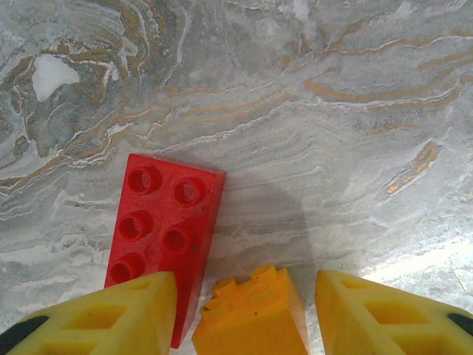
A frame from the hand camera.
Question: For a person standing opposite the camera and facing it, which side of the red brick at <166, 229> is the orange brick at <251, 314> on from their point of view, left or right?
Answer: left

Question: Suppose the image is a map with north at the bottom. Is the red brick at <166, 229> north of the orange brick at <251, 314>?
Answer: no

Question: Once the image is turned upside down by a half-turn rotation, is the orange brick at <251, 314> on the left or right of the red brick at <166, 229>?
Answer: left

